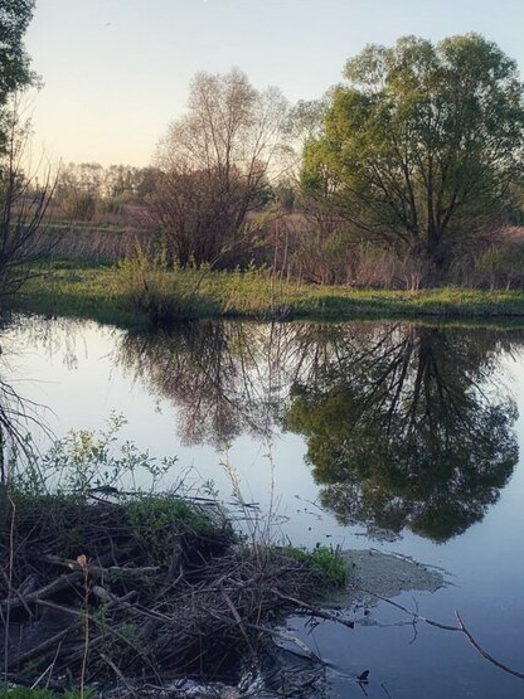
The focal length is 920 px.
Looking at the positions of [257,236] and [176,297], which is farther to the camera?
[257,236]

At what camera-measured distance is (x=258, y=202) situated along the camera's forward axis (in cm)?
4054

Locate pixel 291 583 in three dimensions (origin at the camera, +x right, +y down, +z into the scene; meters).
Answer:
(0.25, 1.95, 7.62)

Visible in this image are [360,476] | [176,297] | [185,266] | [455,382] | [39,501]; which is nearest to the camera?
[39,501]

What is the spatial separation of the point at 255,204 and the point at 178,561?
3320 cm

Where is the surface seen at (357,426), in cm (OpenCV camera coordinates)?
(161, 130, 1559)

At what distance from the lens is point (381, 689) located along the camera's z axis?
20.3ft

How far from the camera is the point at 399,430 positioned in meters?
15.4

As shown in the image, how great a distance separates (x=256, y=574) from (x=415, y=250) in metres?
34.7

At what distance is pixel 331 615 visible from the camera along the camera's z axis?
24.2 ft

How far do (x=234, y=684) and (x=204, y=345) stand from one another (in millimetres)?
18698

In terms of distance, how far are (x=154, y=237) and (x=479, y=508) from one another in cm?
2688

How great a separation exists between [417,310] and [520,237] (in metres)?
12.6

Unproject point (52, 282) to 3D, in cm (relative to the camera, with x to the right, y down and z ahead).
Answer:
(-711, -226, 3161)

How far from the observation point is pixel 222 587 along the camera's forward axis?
7.05 metres

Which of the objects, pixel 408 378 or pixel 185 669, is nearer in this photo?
pixel 185 669

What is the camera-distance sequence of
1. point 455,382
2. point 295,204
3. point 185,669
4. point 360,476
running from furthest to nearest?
1. point 295,204
2. point 455,382
3. point 360,476
4. point 185,669

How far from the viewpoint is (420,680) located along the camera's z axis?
249 inches

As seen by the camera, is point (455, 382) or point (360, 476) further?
point (455, 382)

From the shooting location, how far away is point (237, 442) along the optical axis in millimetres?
14057

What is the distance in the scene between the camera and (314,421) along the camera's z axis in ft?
52.0

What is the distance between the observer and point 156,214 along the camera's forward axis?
3597 cm

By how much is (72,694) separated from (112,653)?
843 mm
